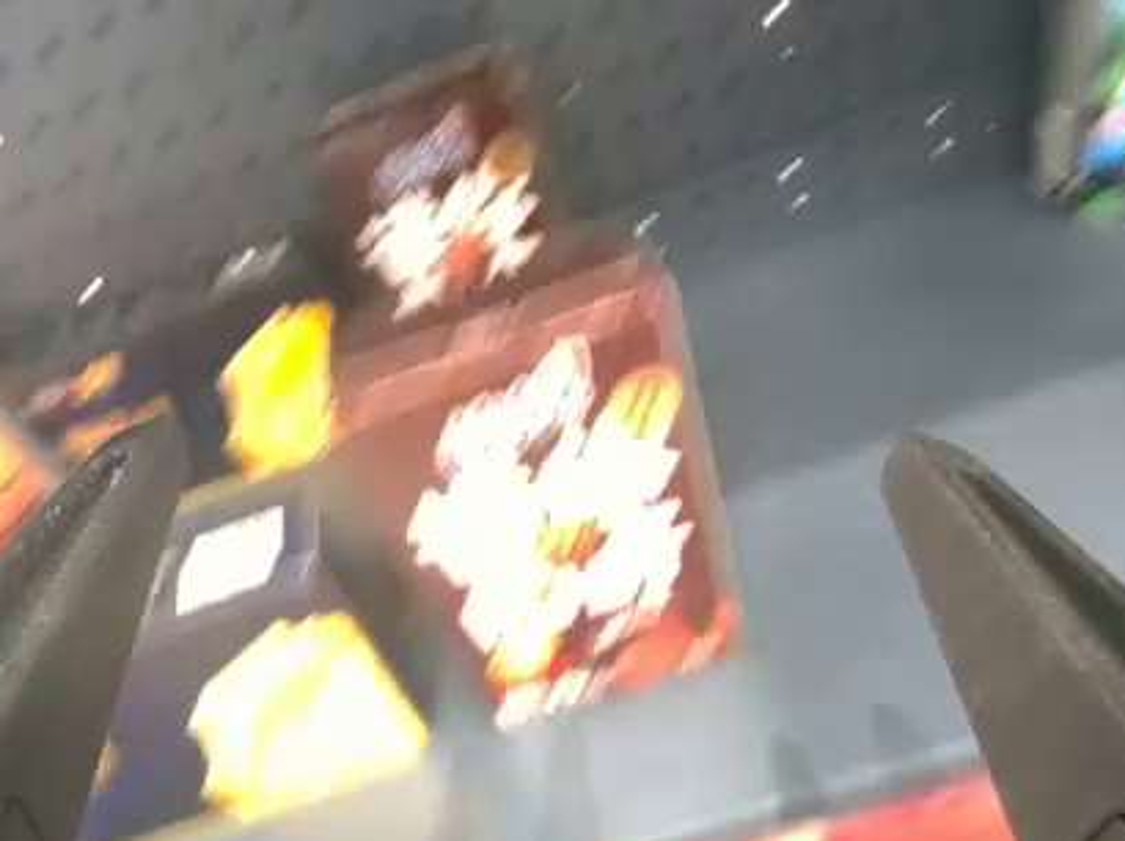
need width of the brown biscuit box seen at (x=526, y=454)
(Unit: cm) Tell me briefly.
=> Something like 9.1 cm.
